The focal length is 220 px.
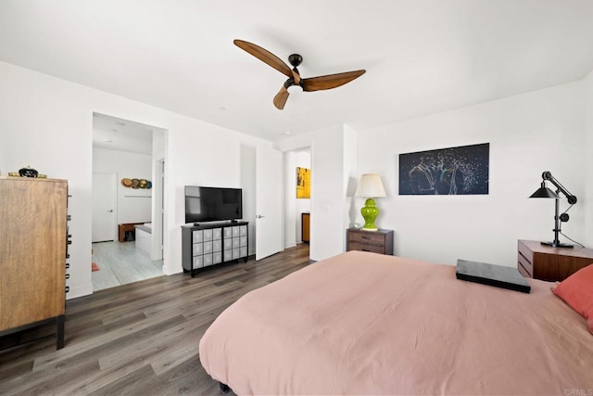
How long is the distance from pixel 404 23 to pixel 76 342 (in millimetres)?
3662

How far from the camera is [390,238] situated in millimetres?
3447

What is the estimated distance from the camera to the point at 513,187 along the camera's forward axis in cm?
269

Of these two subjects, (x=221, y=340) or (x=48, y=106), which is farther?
(x=48, y=106)

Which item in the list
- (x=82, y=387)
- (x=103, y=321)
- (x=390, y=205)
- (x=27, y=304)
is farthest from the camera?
(x=390, y=205)

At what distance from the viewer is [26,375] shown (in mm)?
1463

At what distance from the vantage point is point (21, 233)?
1624 mm

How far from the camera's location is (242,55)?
1.99m

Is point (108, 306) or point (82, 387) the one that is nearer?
point (82, 387)

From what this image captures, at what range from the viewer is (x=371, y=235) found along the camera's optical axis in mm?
3383

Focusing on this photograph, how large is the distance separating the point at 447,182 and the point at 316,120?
218 cm

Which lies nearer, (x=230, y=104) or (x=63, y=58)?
(x=63, y=58)

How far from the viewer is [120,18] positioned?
1.62 meters

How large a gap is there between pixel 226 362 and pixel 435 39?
2693 millimetres

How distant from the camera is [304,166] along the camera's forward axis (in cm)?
599

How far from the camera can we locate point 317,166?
157 inches

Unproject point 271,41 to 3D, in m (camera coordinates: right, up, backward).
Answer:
(-0.21, 1.33, -1.83)

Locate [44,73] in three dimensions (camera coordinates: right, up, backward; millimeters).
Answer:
(-2802, 1378, -2389)

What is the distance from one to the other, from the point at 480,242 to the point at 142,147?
7.43 m

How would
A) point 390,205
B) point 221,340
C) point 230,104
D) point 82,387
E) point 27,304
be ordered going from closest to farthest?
point 221,340
point 82,387
point 27,304
point 230,104
point 390,205

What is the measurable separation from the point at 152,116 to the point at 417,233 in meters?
4.39

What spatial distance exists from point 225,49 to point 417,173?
3072mm

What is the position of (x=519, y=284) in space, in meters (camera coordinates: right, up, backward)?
(1.40, -0.54, -1.35)
